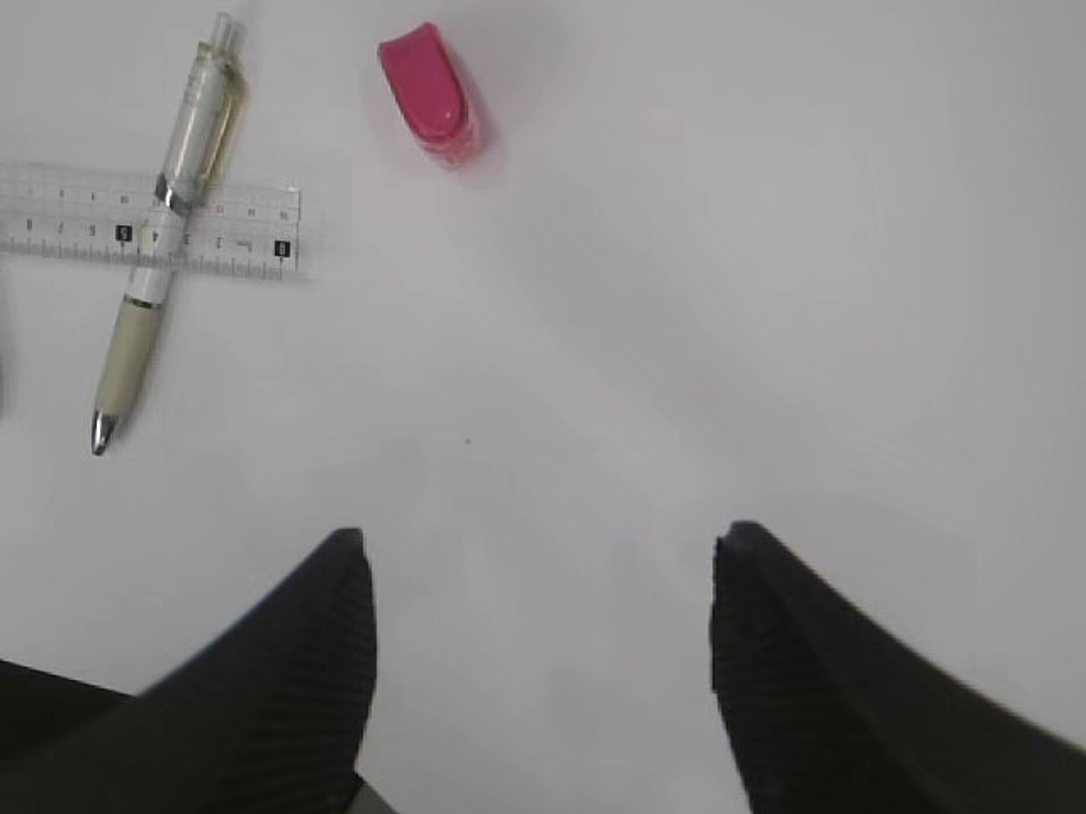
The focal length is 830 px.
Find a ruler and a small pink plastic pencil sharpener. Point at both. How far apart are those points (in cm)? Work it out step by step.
Ruler: at (65, 212), depth ≈ 26.5 cm
Small pink plastic pencil sharpener: at (428, 89), depth ≈ 23.6 cm
Difference in the image plane ≈ 12.2 cm
Depth difference = 26.5 - 23.6 = 2.9 cm
Straight-line distance = sqrt(difference in the image plane^2 + depth difference^2) = sqrt(12.2^2 + 2.9^2) = 12.5 cm
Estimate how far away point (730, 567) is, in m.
0.108
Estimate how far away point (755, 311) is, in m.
0.279
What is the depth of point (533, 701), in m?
0.298
